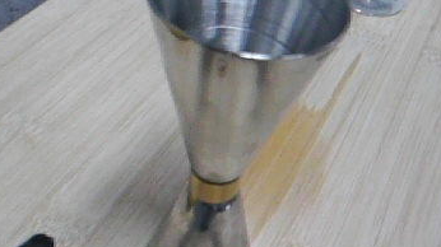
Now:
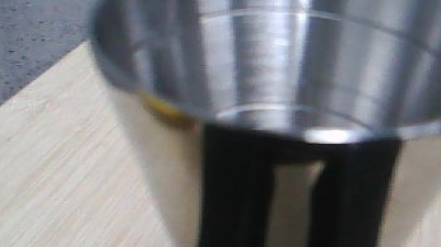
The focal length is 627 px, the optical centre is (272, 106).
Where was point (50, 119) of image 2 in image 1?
[100, 5]
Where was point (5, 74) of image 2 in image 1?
out of view
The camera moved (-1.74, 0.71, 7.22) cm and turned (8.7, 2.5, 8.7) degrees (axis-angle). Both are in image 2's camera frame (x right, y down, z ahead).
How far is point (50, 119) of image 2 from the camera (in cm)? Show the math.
In image 1: (100, 5)
Lens distortion: small
With the camera's turn undone = (100, 5) rotated by (-8.7, -2.5, -8.7) degrees = (66, 129)
Parallax in x = 66 - 50 = 16 px
Pixels from centre = 66 - 272 = -206 px
Depth = (focal length × move right - pixels from centre × move ahead) / parallax = (627 × (-1.74) - (-206) × 7.22) / 16 = (-1090.98 - (-1487.32)) / 16 = 396.34 / 16 = 24.8 cm
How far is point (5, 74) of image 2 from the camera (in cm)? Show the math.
In image 1: out of view, so can't triangulate
Depth ≈ 30.0 cm
